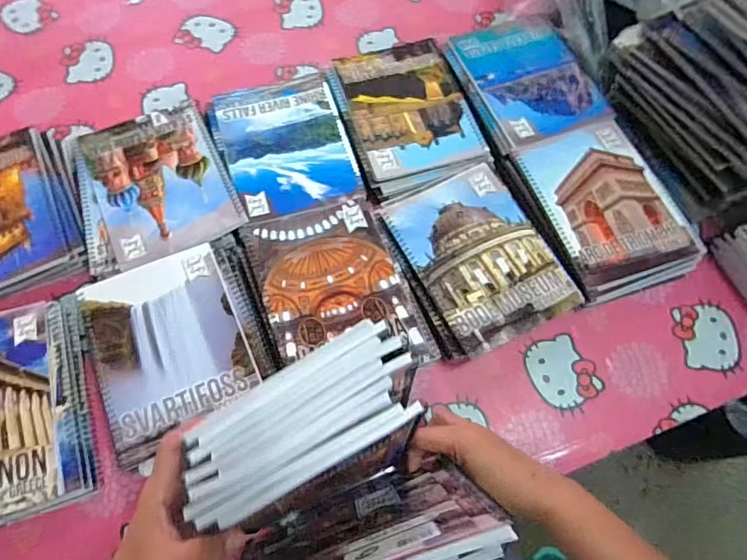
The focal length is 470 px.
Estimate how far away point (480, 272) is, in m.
0.523
